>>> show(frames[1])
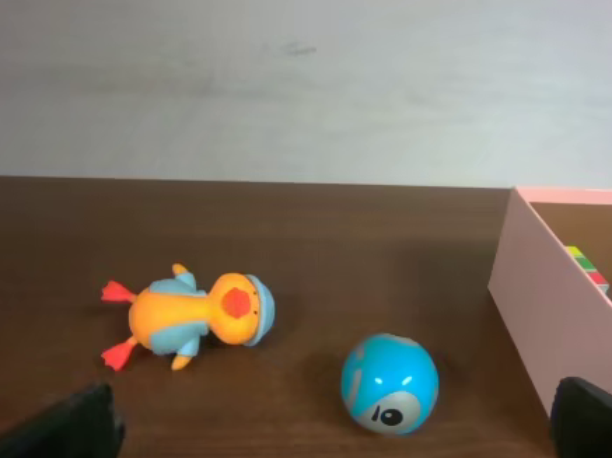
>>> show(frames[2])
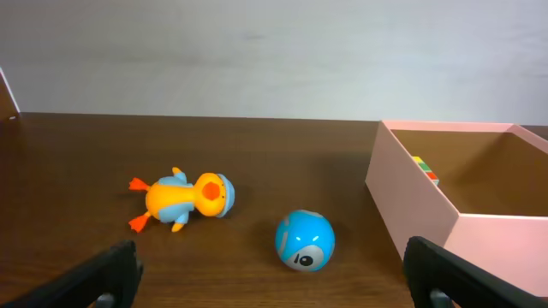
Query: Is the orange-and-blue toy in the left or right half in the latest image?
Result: Left
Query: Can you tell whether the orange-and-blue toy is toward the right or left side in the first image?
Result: Left
